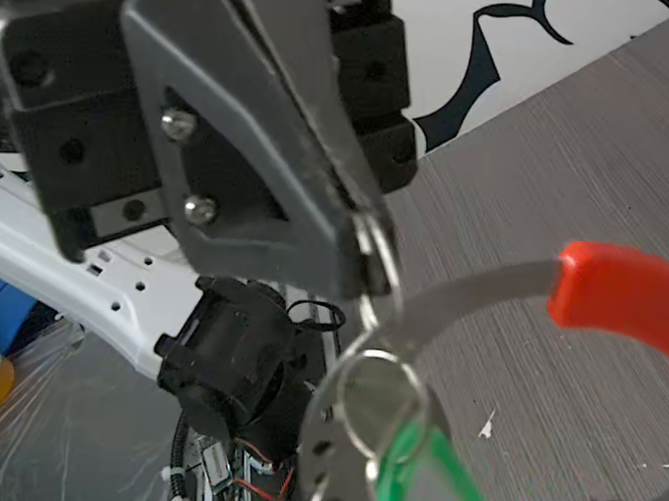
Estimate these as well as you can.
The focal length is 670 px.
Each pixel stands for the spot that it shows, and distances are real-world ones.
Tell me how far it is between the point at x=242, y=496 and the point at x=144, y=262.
They're about 181 millimeters apart.
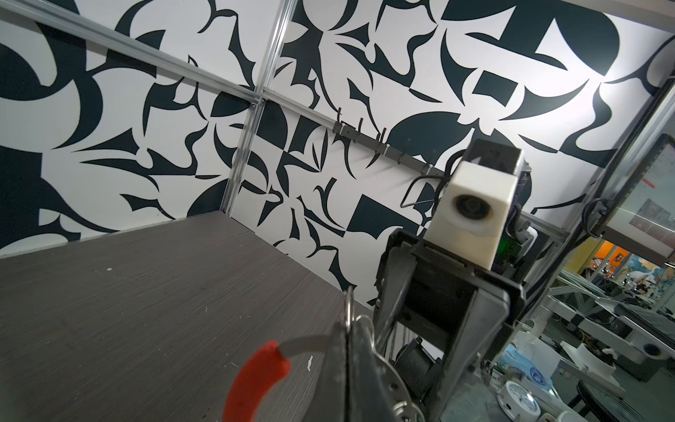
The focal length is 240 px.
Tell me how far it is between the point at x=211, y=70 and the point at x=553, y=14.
They're about 906 millimeters apart.
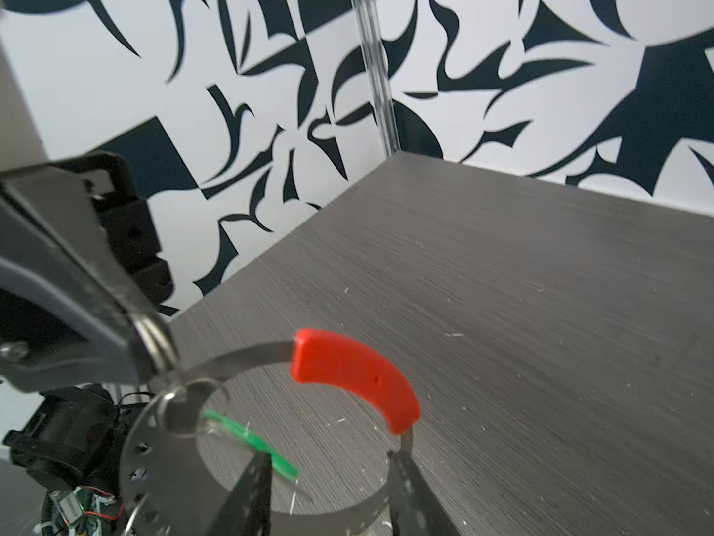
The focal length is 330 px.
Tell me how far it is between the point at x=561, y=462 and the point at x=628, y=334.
They're about 160 millimeters apart.
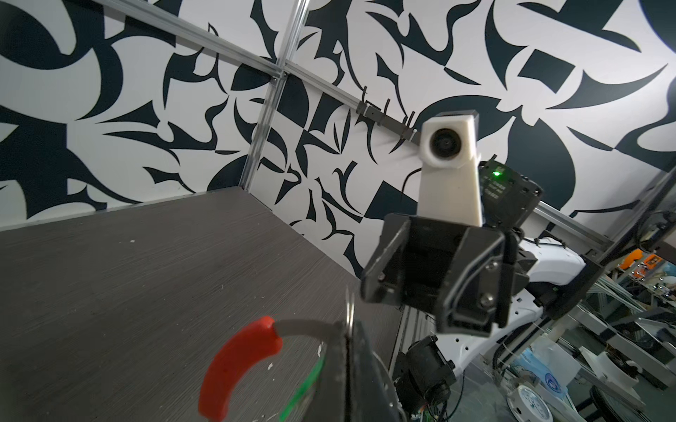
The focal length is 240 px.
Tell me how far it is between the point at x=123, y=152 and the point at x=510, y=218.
They're about 756 millimeters apart.
